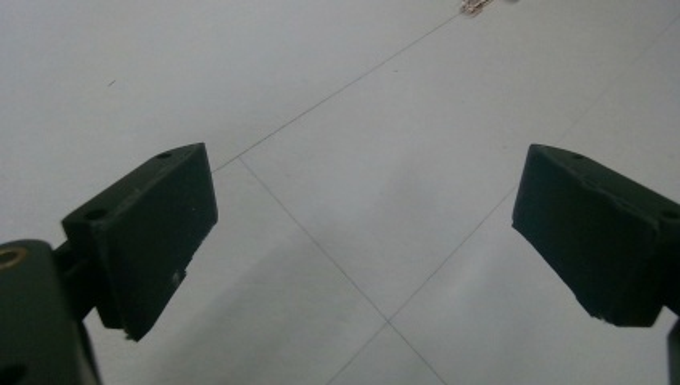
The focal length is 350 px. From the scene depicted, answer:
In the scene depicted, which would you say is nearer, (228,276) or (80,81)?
(228,276)

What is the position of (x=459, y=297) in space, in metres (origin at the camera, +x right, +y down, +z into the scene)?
(0.046, 0.040, 0.134)

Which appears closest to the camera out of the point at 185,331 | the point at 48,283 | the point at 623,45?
the point at 48,283

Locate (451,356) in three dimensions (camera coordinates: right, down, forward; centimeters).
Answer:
(4.0, 5.9, 12.4)

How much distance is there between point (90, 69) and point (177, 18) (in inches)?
2.08

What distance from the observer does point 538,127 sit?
6.87 inches

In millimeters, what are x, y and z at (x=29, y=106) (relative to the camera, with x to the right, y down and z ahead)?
(-140, -39, 156)

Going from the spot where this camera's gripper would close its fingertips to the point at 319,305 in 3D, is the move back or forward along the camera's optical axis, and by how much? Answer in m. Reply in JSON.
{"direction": "forward", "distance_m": 0.021}

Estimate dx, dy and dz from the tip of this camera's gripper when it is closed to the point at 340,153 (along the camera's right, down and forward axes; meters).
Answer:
(-0.004, -0.013, 0.051)

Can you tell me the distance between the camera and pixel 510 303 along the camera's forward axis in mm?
135

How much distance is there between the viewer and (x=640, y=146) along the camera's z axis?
0.174 m

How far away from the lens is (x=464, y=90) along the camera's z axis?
18.2 cm

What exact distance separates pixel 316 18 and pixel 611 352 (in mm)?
209

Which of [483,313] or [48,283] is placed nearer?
[48,283]

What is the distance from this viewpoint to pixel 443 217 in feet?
0.488

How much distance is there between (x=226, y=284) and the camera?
0.129 m

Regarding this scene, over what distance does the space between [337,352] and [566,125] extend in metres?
0.157

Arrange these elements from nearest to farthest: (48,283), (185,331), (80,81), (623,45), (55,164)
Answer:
(48,283) < (185,331) < (55,164) < (80,81) < (623,45)

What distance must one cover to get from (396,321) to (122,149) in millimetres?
135

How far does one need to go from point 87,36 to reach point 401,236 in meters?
0.188

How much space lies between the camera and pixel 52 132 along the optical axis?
5.94 inches

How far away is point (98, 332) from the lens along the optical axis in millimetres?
115

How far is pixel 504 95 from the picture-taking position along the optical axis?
18.3 cm

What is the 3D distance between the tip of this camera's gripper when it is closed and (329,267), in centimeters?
4.4

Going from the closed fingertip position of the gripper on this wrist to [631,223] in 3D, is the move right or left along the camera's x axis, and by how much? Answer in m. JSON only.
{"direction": "right", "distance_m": 0.046}

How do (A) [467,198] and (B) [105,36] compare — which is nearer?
(A) [467,198]

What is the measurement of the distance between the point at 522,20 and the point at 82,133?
246 mm
